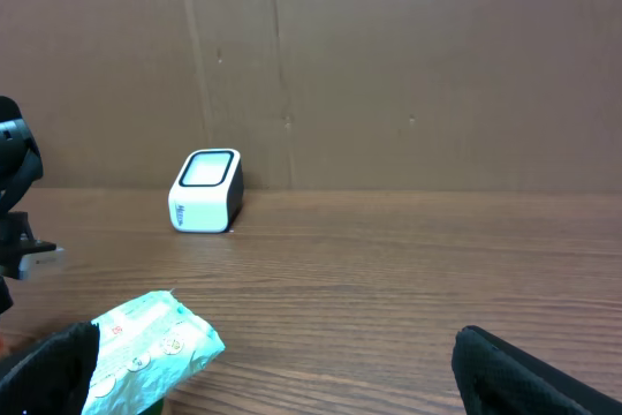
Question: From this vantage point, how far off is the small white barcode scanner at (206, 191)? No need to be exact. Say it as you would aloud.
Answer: five hundred twenty-two millimetres

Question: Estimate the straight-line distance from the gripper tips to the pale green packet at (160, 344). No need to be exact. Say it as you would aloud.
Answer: one hundred forty-eight millimetres

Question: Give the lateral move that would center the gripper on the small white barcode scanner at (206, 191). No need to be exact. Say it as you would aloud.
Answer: one hundred millimetres left

